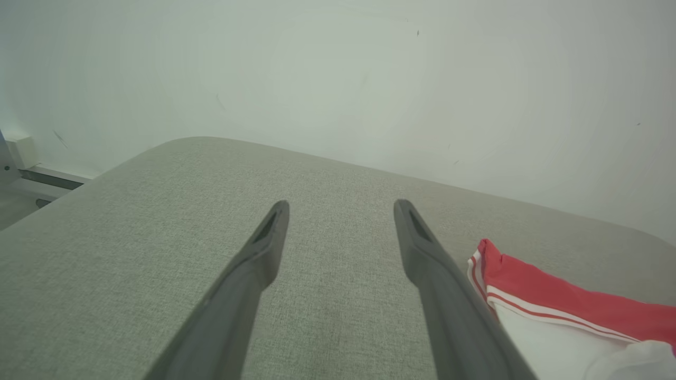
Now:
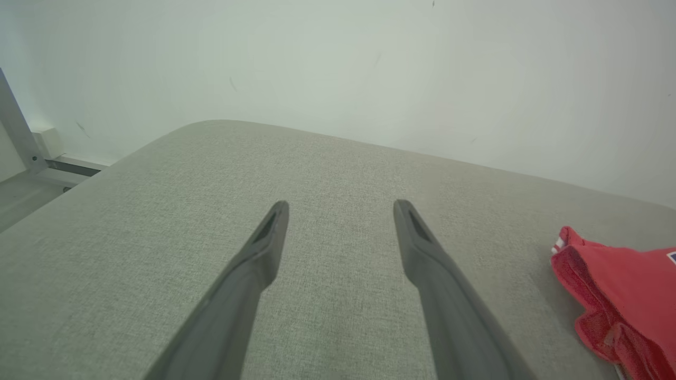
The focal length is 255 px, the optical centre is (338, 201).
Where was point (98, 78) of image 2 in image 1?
[80, 89]
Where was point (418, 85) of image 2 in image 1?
[401, 109]
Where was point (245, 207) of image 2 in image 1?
[223, 232]
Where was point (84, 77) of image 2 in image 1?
[65, 87]
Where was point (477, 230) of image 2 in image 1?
[456, 257]
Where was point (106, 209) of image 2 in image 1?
[77, 233]
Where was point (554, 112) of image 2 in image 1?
[531, 138]
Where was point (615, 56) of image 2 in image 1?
[586, 86]
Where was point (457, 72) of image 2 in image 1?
[439, 98]
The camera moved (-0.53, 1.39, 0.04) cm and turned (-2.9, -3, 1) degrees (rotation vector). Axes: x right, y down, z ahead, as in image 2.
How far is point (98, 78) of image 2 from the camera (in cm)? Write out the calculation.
Same point in image 1: (80, 89)
Lens distortion: too large to triangulate
Depth ≈ 58.9 cm
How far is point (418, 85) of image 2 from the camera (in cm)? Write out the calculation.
Same point in image 1: (401, 109)
Lens distortion: small
With the camera's turn undone = (401, 109) rotated by (2.9, 3, -1) degrees = (415, 91)
Disparity in y = 91 - 85 = 6 px, too small to triangulate
Depth ≈ 55.3 cm
